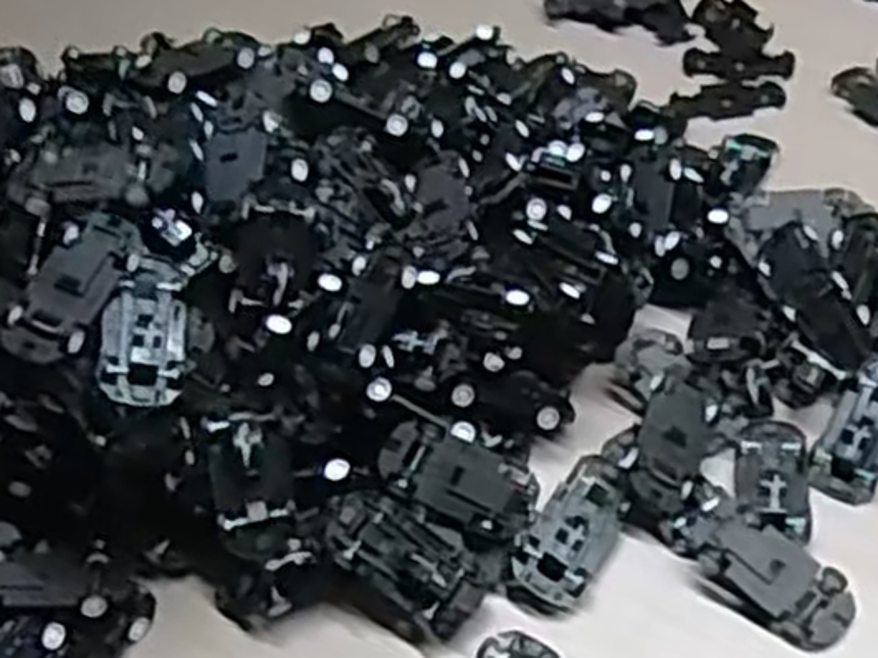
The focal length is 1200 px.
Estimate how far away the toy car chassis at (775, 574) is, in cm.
45.7
